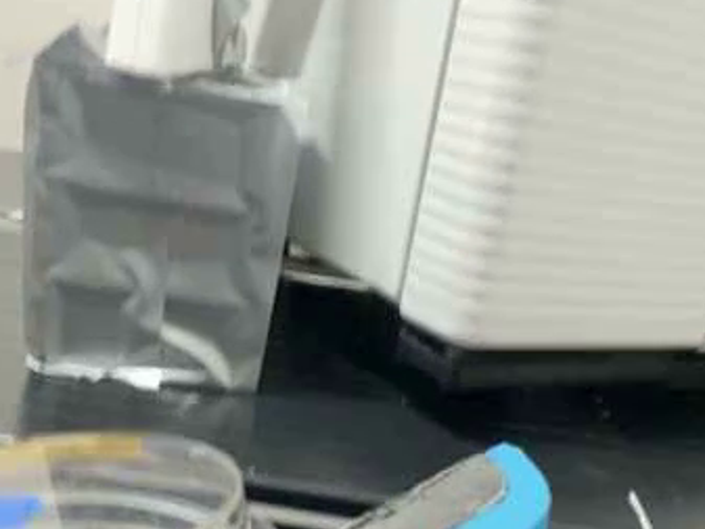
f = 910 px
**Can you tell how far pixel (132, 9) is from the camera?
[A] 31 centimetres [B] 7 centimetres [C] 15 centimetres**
A

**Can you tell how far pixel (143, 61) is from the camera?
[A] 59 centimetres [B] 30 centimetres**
B

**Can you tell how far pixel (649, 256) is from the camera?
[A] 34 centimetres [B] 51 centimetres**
A

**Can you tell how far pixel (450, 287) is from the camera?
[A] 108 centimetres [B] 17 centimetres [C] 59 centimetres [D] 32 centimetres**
D

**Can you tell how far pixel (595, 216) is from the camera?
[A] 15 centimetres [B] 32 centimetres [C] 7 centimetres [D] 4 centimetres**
B

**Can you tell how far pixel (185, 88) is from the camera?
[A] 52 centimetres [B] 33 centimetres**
B

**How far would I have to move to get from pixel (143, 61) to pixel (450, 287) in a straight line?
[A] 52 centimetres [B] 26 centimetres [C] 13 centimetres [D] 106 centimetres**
C

